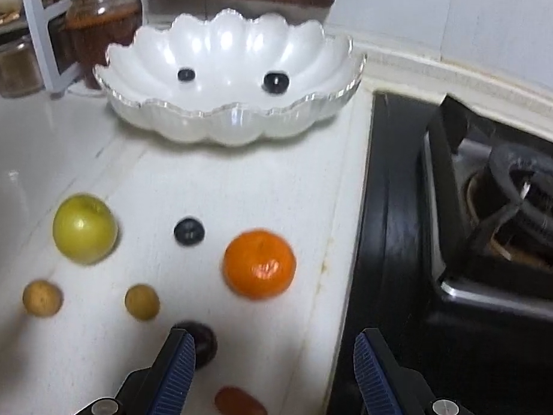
**Turn this picture upside down. Is the black stove at <540, 285> then on the right or left of the dark berry at <204, 337>?**
left

**To keep the dark berry at <204, 337> from colliding with the black stove at <540, 285>, which sideways direction in the image should it not be moved, left or right?**
right

